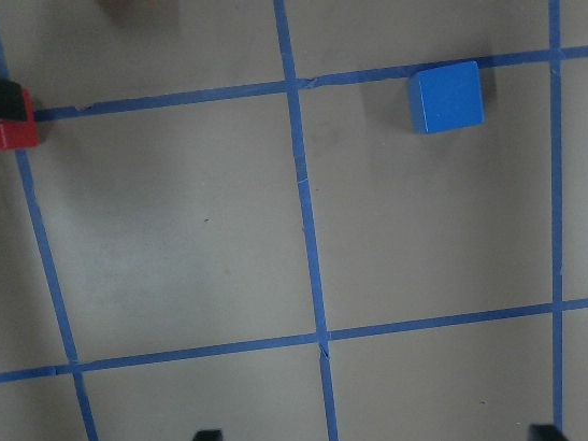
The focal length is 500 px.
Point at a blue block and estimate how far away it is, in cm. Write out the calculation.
Pixel: (446, 102)
Endpoints: (409, 105), (480, 91)
Size in the image = √((480 − 409)² + (105 − 91)²) = 72 px
Real size ≈ 6.0 cm
Depth = focal length × real size ÷ size in the image = 500 × 6.0 ÷ 72 = 41.7 cm
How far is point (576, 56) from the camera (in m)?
0.448
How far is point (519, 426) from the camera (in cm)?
53.4
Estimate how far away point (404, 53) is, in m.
0.440
